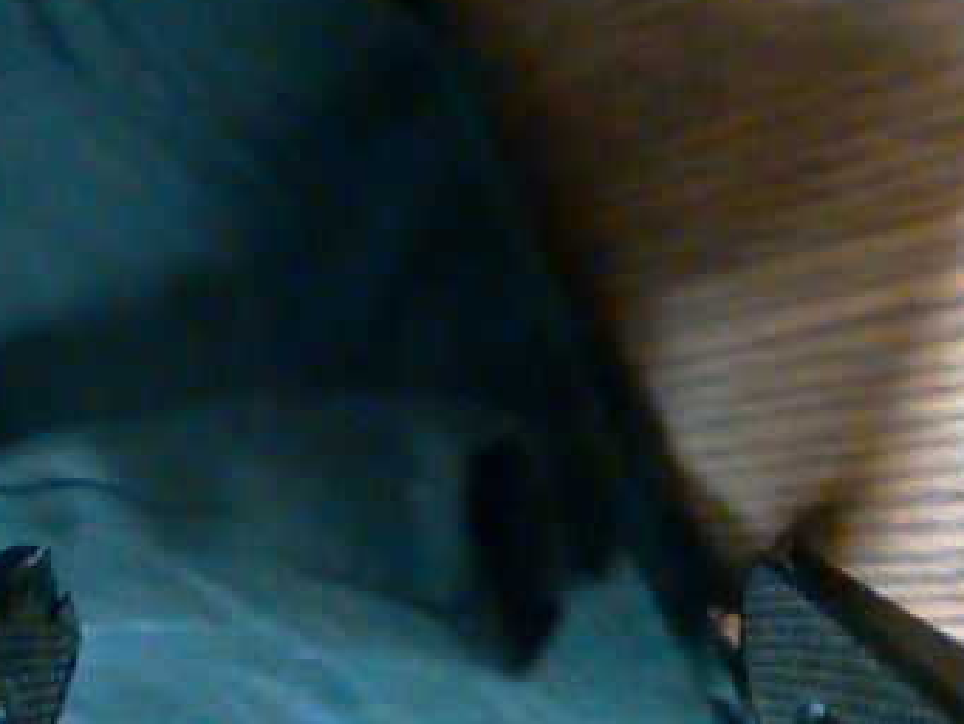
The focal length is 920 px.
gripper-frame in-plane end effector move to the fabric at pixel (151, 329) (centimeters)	3 left / 2 up
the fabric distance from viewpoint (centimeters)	11
